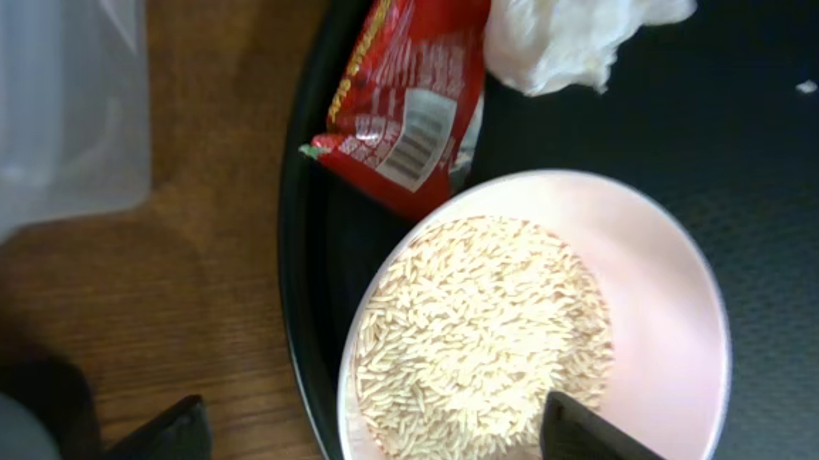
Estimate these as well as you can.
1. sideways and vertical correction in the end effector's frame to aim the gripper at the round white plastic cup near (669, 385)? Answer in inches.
3.8 in right / 1.3 in down
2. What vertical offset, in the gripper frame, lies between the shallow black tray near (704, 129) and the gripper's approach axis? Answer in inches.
1.4 in up
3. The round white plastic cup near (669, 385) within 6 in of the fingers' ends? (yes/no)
yes
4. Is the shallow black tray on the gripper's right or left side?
right
